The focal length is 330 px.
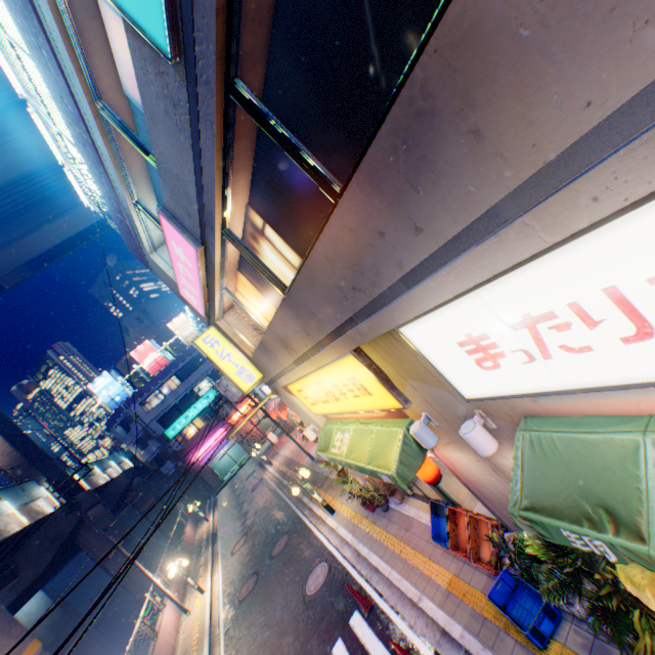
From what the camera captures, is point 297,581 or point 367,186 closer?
point 367,186

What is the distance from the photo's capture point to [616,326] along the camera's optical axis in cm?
229

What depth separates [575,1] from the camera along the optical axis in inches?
53.9

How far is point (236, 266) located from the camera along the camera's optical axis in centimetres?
782

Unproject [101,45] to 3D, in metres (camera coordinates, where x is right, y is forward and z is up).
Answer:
(-3.43, 4.98, 4.29)

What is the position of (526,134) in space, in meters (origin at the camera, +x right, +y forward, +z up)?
(1.09, 1.79, 1.06)

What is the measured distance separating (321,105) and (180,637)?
2201cm

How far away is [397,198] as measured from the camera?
2.64 meters

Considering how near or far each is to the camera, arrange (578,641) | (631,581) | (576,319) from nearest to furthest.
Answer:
1. (576,319)
2. (631,581)
3. (578,641)

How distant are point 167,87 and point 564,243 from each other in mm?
4282

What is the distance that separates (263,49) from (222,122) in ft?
2.64

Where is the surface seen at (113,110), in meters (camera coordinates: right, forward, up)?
(-3.86, 5.89, 3.91)

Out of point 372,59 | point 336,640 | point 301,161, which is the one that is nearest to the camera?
point 372,59

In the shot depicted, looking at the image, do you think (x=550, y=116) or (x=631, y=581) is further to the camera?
(x=631, y=581)

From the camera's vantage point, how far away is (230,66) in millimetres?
3018

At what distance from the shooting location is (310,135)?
3.67 m

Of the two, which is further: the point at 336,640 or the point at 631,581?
the point at 336,640

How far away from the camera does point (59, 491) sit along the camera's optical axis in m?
16.5

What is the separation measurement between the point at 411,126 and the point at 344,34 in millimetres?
1287

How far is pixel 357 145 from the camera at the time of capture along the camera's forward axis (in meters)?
3.35

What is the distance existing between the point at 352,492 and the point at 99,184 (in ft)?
38.6

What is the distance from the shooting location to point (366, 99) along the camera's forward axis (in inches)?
116

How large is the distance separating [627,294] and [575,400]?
1541 millimetres
